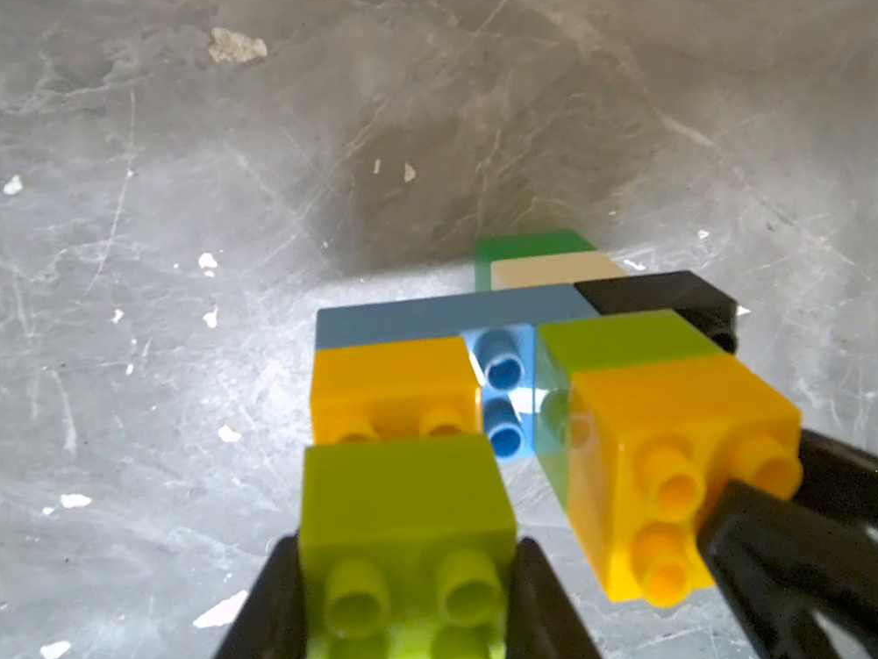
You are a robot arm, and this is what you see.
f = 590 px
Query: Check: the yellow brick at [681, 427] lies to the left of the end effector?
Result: No.
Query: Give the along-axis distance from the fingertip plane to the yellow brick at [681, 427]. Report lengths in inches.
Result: 0.3 inches.
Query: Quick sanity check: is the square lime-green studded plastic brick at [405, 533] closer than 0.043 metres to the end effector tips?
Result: Yes.
